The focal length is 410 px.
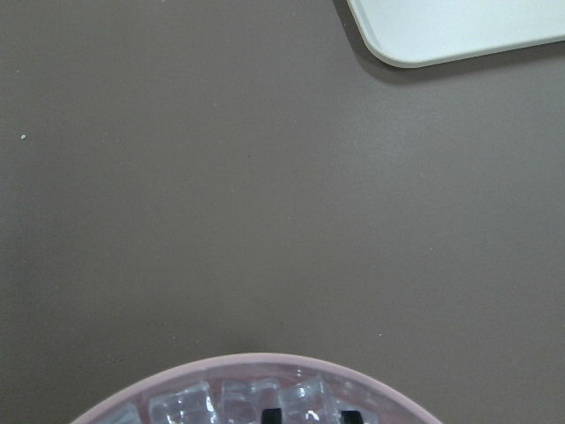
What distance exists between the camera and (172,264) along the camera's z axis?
0.258 m

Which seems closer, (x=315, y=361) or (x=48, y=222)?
(x=315, y=361)

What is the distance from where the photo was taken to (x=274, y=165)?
0.943ft

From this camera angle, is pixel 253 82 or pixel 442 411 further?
pixel 253 82

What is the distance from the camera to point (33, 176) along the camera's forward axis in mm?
278

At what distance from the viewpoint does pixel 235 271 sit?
258mm

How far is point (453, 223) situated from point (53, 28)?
1.116 ft

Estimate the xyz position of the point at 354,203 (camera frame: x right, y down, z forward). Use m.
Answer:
(0.048, -0.007, 0.278)

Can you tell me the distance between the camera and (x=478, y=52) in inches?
12.72

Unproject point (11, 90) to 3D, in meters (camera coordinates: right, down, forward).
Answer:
(-0.202, -0.092, 0.304)

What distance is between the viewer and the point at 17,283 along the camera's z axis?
0.822 ft

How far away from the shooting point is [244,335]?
0.244m

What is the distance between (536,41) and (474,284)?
21.4cm

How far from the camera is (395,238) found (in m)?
0.270

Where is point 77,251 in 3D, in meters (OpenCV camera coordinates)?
(-0.130, 0.023, 0.259)

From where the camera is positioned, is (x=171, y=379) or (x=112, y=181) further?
(x=112, y=181)

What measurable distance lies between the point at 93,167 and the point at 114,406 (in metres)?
0.157

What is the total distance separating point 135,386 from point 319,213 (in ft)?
0.487

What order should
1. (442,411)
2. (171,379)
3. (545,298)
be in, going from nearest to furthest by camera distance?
(171,379) → (442,411) → (545,298)

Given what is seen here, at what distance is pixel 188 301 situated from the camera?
250 mm

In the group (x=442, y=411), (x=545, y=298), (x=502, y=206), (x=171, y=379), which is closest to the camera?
(x=171, y=379)

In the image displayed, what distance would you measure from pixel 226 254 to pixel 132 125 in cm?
12.0

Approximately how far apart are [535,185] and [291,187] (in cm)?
17.2
